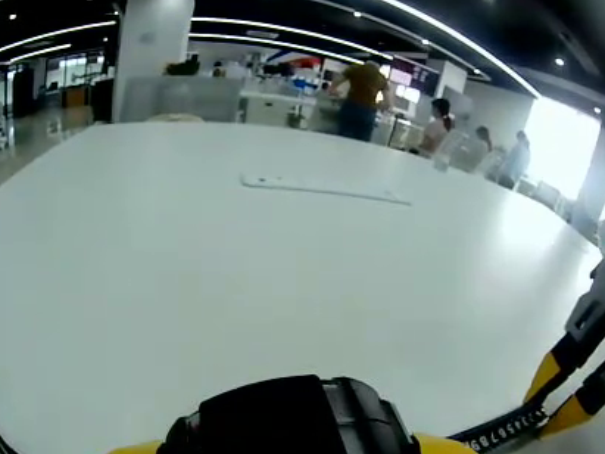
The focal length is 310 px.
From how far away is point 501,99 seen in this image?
4.857m

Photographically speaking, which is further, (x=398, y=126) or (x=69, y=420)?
(x=398, y=126)

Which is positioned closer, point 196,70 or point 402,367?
point 402,367

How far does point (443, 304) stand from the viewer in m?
0.283

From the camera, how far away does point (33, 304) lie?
17.1cm

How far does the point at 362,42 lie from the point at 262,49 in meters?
1.960

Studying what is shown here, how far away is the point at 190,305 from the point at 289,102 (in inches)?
122.75

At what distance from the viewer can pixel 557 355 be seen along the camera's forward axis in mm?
164

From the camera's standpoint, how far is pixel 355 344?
0.694ft

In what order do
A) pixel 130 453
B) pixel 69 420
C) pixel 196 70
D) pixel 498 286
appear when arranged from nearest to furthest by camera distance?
pixel 130 453 → pixel 69 420 → pixel 498 286 → pixel 196 70

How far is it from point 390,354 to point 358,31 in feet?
21.468

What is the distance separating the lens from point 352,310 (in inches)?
9.67

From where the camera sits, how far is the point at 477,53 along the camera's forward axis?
433.9 centimetres

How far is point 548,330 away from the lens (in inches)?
11.14

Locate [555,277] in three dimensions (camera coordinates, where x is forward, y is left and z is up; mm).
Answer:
(451, -486, -68)

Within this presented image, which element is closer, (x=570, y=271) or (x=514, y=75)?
(x=570, y=271)

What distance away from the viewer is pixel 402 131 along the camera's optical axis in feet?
11.703

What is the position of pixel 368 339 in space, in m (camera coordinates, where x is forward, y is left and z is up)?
(0.218, -0.050, -0.082)

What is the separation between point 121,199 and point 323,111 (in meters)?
3.124

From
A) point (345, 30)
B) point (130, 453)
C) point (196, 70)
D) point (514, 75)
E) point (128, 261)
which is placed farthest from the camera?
point (345, 30)

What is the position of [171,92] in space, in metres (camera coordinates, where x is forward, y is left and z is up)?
(1.018, 0.473, 0.521)

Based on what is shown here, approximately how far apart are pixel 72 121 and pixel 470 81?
755.9cm

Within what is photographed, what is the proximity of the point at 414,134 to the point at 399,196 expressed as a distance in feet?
10.663
